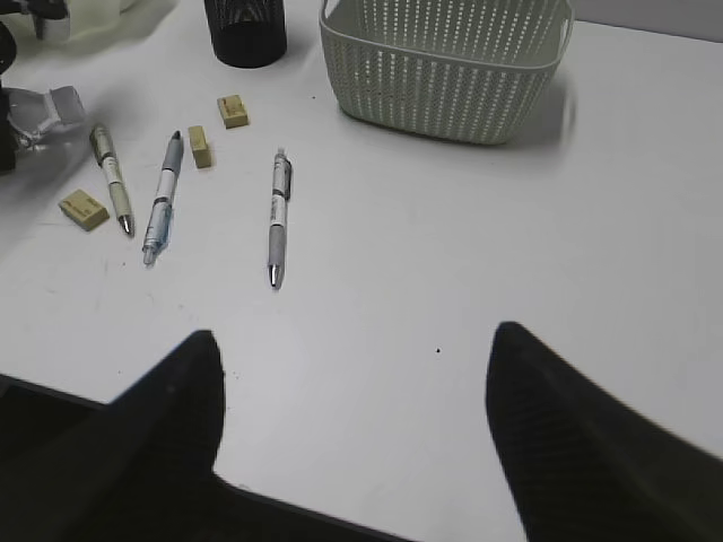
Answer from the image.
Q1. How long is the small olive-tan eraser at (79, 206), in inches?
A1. 1.3 inches

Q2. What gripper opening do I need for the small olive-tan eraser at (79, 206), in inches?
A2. 0.9 inches

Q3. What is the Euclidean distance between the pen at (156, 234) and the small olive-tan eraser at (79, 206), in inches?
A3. 2.6 inches

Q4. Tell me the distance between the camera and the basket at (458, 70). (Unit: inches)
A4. 17.1 inches

